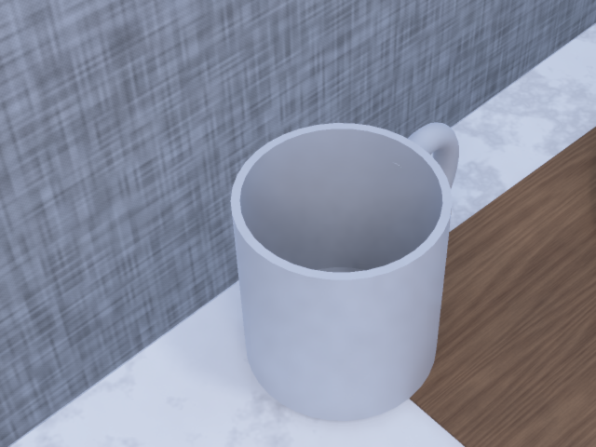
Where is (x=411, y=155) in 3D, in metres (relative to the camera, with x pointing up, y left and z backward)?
(0.023, -0.039, -0.364)

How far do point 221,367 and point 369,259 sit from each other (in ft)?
0.234

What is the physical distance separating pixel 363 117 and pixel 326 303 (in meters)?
0.467

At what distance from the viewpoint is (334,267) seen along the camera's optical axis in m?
0.423

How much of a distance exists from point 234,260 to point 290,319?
421mm

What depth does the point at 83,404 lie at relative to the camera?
0.388 metres

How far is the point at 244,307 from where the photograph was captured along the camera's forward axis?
37.0cm

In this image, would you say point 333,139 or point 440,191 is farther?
point 333,139

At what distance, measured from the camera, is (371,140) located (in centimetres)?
37.1

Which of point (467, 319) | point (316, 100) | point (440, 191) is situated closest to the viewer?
point (440, 191)

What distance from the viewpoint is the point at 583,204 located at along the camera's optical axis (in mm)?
449

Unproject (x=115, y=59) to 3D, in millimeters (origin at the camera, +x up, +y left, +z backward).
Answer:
(89, 99, -577)

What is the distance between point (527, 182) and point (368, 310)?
0.500ft

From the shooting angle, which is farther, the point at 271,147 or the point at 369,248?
the point at 369,248

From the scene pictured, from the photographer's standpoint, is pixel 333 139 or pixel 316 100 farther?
pixel 316 100

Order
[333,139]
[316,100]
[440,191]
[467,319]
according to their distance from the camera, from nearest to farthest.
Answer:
[440,191], [333,139], [467,319], [316,100]

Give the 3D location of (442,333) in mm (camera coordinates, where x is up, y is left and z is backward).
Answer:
(-42, -55, -404)

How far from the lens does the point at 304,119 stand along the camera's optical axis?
2.406ft

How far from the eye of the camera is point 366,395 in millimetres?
369

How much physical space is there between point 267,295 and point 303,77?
0.383 m

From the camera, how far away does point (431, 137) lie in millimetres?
380

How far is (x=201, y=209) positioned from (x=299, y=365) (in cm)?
35.4

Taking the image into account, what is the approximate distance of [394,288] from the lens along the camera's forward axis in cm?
33.2
